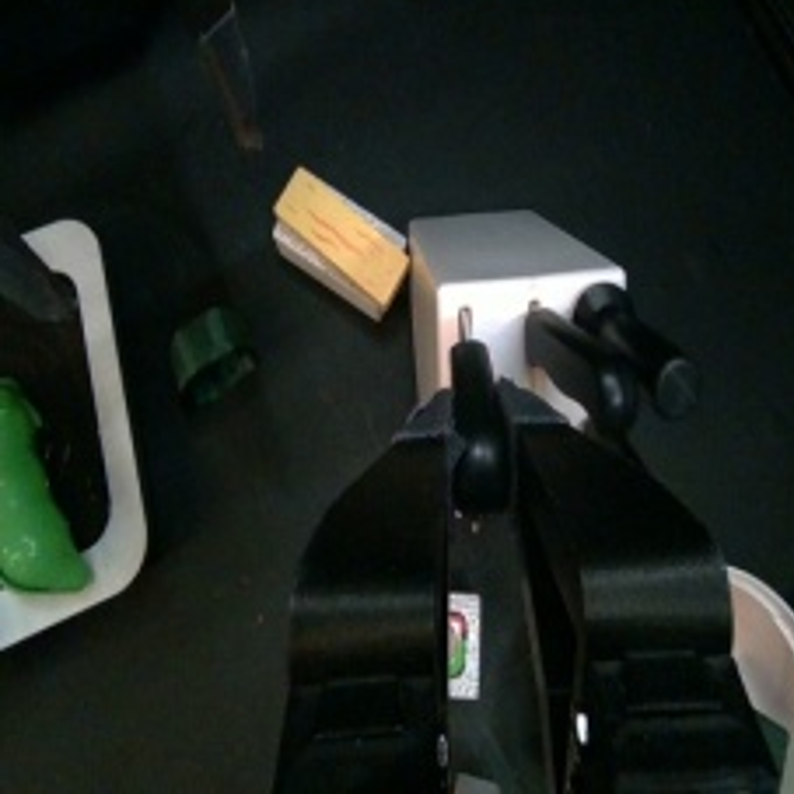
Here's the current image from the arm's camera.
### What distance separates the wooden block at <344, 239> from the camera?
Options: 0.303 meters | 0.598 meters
0.303 meters

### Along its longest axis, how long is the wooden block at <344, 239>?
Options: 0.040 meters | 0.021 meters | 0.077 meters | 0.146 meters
0.077 meters

